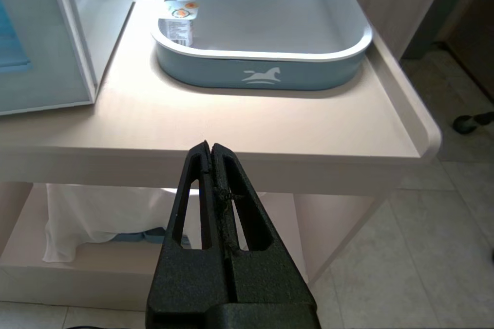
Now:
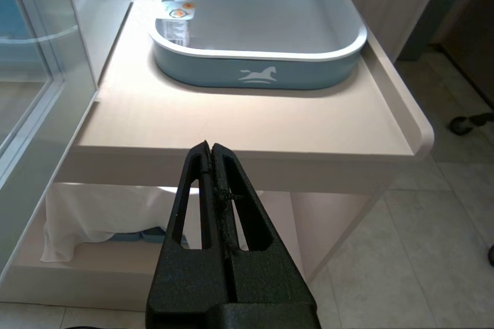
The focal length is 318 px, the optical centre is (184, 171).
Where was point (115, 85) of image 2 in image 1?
[117, 86]
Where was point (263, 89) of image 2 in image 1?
[266, 90]
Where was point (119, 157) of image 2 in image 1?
[121, 159]
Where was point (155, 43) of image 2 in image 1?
[157, 43]
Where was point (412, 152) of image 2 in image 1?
[418, 154]
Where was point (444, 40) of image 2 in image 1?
[449, 38]
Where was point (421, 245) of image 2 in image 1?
[425, 245]
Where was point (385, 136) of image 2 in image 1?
[390, 137]
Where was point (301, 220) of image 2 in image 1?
[304, 220]
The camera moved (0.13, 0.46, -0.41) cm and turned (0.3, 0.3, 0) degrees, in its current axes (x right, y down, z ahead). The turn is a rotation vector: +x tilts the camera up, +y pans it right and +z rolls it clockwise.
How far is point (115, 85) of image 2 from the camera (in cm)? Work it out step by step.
In image 1: (117, 86)
Lens distortion: small
With the camera's turn undone = (117, 86) rotated by (-0.3, -0.3, 0) degrees = (115, 88)
Shift in y = 88 - 85 = 3 px, too small to triangulate
Estimated depth ~ 50.2 cm
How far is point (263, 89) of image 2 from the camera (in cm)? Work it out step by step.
In image 1: (266, 90)
Lens distortion: small
With the camera's turn undone = (266, 90) rotated by (-0.3, -0.3, 0) degrees = (264, 92)
Shift in y = 92 - 89 = 3 px, too small to triangulate
Estimated depth ~ 49.2 cm
